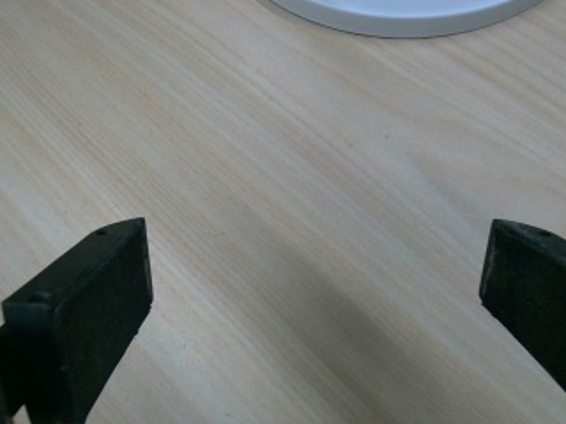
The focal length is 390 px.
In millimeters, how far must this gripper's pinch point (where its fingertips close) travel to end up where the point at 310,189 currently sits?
54

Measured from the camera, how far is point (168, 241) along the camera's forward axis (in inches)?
6.45

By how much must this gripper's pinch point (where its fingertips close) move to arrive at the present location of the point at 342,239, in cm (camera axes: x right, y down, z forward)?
(1.6, 0.5, 4.5)

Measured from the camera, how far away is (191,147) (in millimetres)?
174

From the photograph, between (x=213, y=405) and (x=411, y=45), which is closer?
(x=213, y=405)

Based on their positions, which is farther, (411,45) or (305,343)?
(411,45)

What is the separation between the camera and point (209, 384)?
14.8cm

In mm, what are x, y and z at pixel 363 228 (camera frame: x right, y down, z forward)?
(33, 7, 158)

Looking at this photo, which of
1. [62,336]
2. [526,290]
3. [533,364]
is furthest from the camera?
[533,364]

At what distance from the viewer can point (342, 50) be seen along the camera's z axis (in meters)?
0.18

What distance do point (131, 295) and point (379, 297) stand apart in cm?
9.8

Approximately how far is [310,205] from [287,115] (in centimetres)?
4.4

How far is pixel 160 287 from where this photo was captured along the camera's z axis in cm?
15.9

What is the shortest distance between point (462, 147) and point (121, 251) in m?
0.14

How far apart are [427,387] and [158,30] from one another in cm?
20.1

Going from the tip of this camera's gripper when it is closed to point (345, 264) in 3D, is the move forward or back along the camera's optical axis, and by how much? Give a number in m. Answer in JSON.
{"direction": "forward", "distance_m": 0.043}

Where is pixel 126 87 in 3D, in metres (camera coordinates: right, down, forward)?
(-0.076, -0.060, 0.185)

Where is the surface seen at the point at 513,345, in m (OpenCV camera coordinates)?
(0.086, 0.050, 0.142)

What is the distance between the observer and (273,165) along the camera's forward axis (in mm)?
168

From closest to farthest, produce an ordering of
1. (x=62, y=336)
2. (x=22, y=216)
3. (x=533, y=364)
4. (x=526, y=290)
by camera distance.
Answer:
(x=62, y=336), (x=526, y=290), (x=533, y=364), (x=22, y=216)

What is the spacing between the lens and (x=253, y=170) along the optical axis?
16.8 centimetres

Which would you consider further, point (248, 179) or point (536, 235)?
point (248, 179)

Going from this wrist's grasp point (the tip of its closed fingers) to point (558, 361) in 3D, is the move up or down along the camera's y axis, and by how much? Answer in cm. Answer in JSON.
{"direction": "down", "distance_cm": 2.3}

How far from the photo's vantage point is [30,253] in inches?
6.60

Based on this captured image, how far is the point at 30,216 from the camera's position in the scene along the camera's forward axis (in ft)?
0.56

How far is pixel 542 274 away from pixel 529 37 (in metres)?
0.14

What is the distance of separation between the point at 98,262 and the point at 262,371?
0.313 feet
